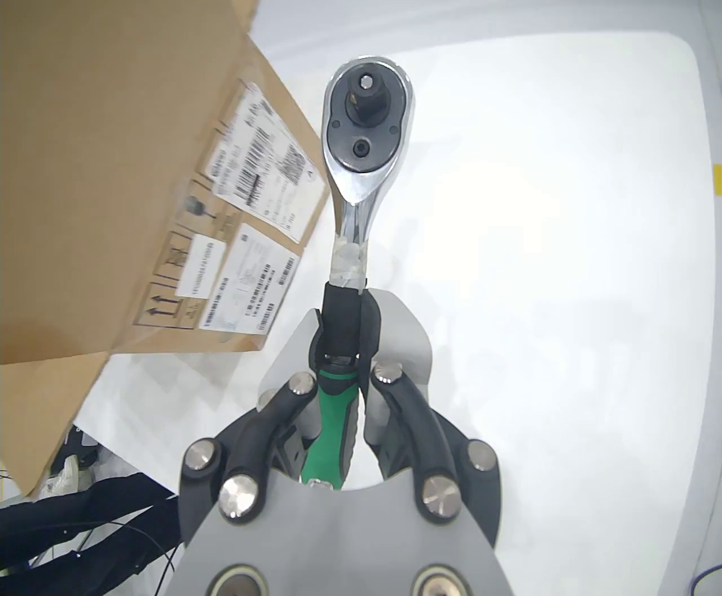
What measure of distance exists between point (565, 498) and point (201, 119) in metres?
0.387

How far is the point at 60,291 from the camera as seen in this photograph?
13.3 cm

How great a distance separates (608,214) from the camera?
22.1 cm

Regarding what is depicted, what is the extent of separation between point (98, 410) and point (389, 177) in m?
0.591

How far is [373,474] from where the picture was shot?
0.265 metres

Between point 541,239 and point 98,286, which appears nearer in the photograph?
point 98,286

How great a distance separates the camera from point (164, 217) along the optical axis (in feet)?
0.569

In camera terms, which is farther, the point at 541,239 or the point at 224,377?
the point at 224,377

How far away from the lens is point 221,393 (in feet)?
1.127

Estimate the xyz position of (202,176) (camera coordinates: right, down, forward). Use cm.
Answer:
(-10.6, -8.4, 18.7)

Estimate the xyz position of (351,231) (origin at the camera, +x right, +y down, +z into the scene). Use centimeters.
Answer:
(-0.1, -2.5, 10.5)

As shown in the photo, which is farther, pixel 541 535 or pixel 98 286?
pixel 541 535

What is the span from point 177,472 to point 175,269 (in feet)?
1.024

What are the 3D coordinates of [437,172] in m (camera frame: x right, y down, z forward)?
(0.087, -0.129, 0.280)

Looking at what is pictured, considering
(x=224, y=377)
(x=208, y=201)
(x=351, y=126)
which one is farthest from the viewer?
(x=224, y=377)

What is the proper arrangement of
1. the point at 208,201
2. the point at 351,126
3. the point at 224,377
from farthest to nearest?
1. the point at 224,377
2. the point at 208,201
3. the point at 351,126

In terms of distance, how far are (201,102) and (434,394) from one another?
0.289 meters

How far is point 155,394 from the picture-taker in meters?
0.386

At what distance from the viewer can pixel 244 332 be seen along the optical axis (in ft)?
0.937

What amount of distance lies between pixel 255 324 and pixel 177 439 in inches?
8.44

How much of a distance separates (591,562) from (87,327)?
395 millimetres

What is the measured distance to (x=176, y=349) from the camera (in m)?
0.223

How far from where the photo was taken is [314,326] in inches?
4.27
